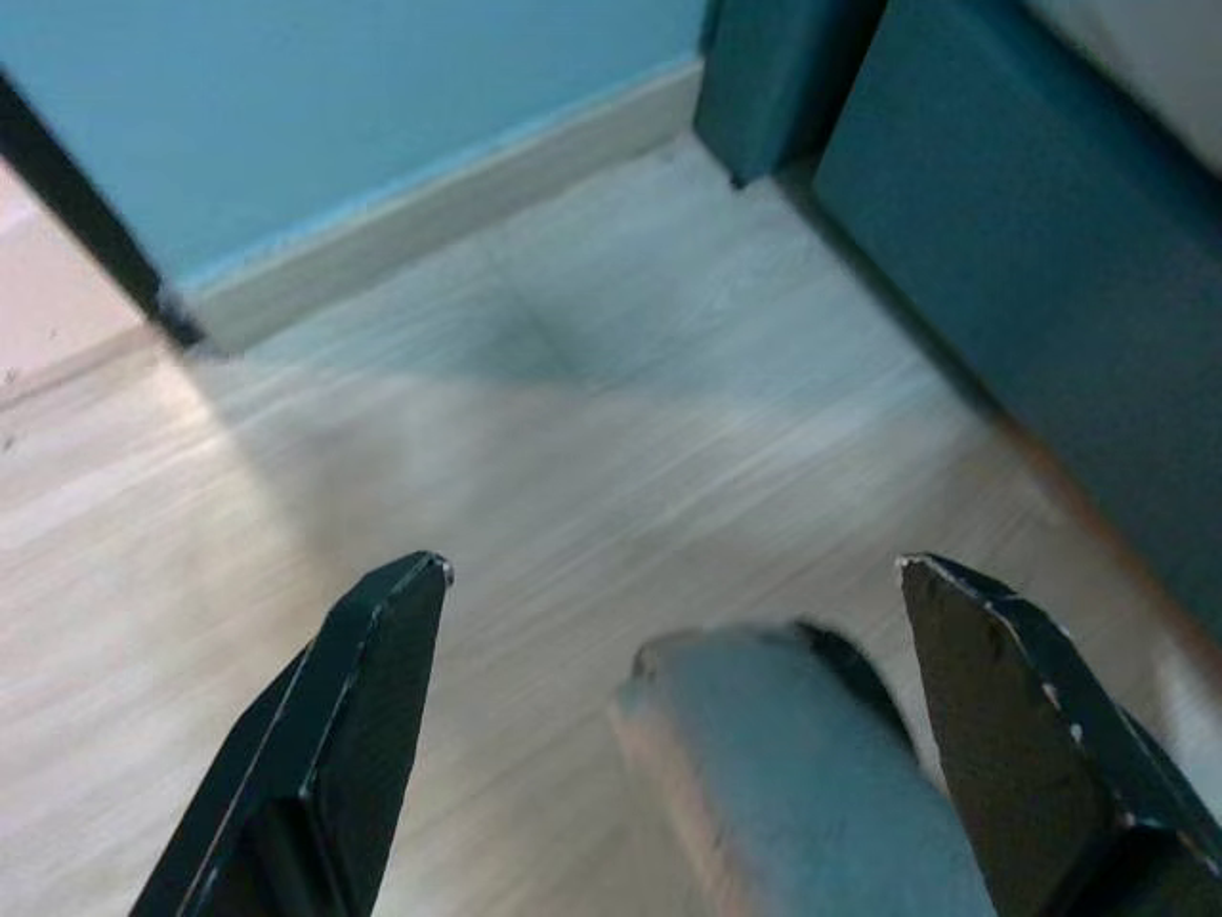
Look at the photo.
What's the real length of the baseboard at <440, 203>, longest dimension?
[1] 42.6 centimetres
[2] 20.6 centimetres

[1]

